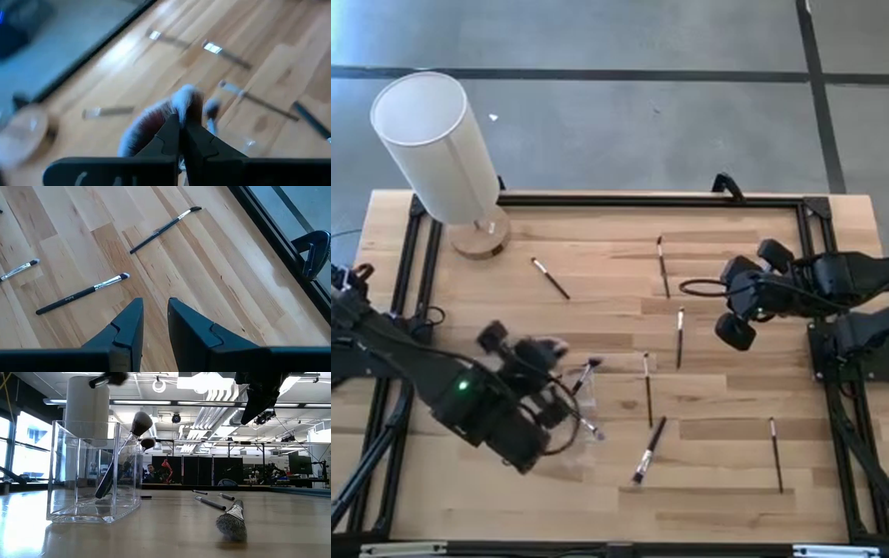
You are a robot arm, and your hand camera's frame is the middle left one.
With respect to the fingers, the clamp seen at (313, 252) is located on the right.
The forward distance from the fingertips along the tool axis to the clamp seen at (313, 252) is 0.242 metres.
